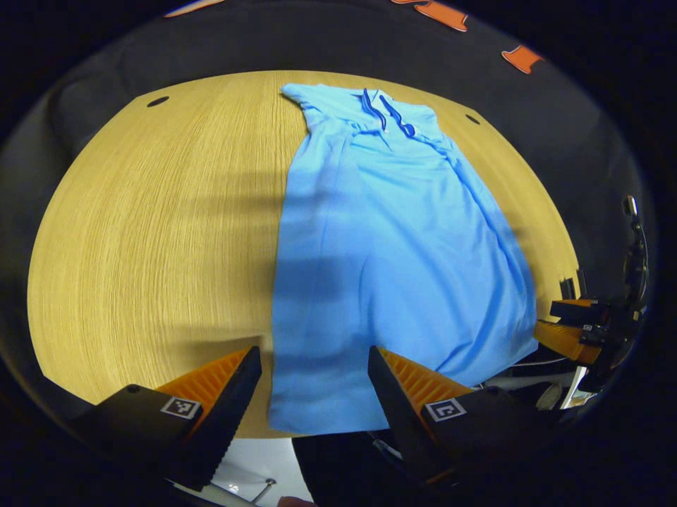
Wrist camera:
[request] Give the 3D distance separating point (x=328, y=234) and point (x=400, y=330). A rough figure will do. Tell me briefly.
[reply] Roughly 12 cm in a straight line.
[request] Tell me how far into the scene point (x=396, y=300) sits, measured from the camera. A rough figure will do. Tell me briefly.
[reply] Estimated at 19 cm.
[request] Can you tell how far point (x=256, y=365) is from the camera? A rough figure will do. Answer in a sentence.
[reply] I'd say 13 cm.
